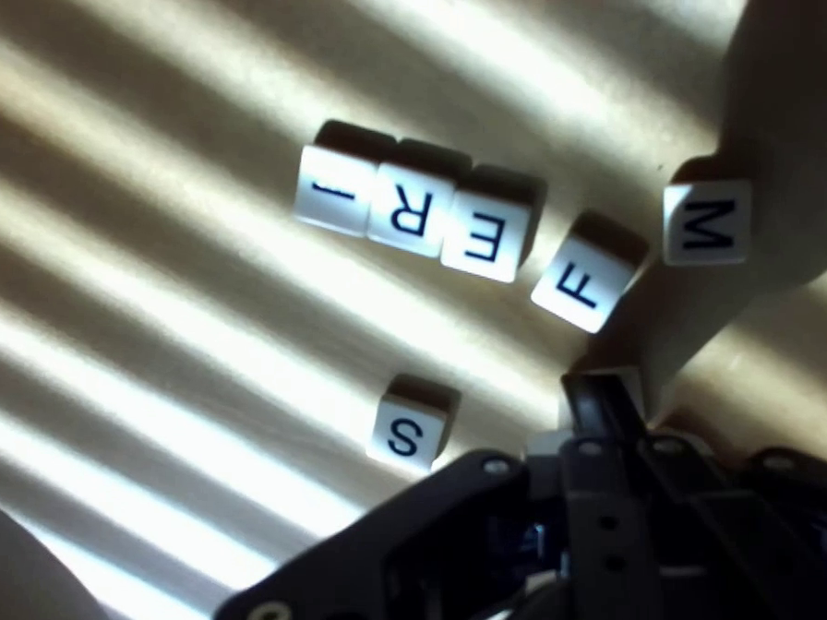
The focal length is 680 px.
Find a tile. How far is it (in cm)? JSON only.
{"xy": [708, 206], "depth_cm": 15.0}
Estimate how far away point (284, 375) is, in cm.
18.5
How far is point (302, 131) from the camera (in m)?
0.16
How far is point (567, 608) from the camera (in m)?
0.09
